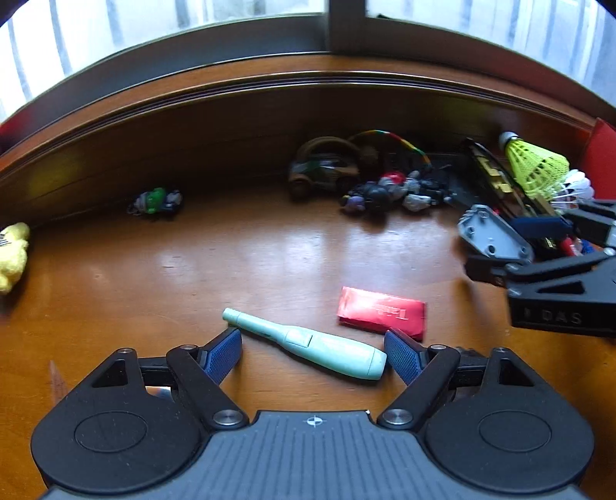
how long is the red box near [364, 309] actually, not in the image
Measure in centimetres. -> At full length, the red box near [364, 309] measures close to 5.4 cm.
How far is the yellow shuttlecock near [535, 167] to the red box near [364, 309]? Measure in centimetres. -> The yellow shuttlecock near [535, 167] and the red box near [364, 309] sit about 19.5 cm from each other.
